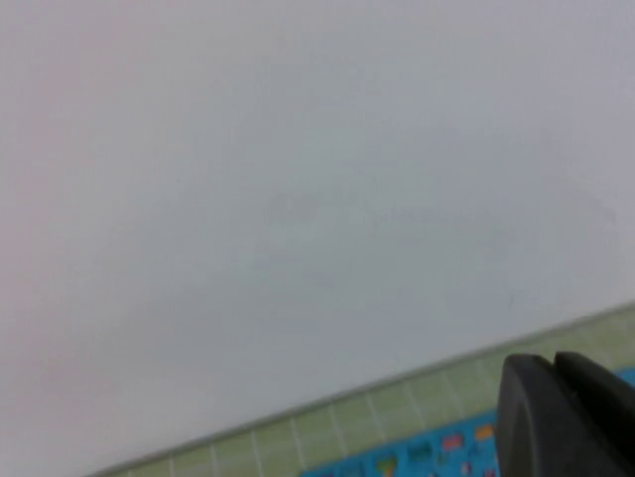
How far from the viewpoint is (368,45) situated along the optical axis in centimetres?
53.8

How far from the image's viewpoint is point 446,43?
1.827 feet

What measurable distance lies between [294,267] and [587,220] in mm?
363

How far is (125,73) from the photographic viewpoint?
496 mm

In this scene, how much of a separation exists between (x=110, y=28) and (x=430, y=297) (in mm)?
460

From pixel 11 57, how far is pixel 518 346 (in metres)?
0.665

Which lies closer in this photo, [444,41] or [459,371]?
[444,41]

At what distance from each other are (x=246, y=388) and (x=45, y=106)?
0.403 m

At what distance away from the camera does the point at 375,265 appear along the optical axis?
68.5cm

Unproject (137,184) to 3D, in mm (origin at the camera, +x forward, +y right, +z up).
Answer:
(552, -166, 55)

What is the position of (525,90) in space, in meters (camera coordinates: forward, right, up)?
(0.608, 0.205, 0.154)

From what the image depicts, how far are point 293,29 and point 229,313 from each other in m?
0.310

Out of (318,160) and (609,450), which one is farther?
(318,160)

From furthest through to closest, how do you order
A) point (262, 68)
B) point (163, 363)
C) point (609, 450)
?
point (163, 363) → point (262, 68) → point (609, 450)

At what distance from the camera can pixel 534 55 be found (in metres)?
0.588

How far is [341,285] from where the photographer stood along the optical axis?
689mm

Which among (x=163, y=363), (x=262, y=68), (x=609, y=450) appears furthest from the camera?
(x=163, y=363)

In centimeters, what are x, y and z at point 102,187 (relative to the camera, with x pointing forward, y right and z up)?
(54.5, -19.5, 5.1)

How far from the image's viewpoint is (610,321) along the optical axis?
82.0cm

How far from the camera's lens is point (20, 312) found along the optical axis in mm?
596

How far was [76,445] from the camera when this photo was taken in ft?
2.366

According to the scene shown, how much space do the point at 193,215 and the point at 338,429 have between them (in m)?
0.329
